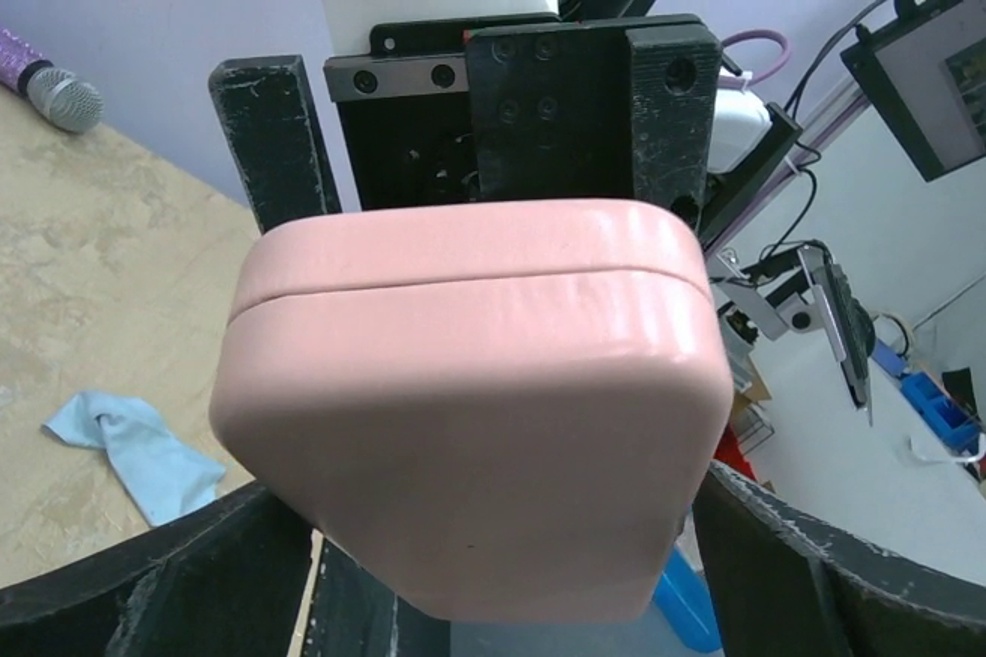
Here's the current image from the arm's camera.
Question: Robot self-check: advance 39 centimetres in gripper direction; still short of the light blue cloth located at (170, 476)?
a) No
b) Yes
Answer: a

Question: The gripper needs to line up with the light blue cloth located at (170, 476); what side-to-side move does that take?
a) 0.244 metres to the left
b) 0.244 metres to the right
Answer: a

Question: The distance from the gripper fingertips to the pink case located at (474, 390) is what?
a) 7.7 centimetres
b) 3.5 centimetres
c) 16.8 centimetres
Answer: a

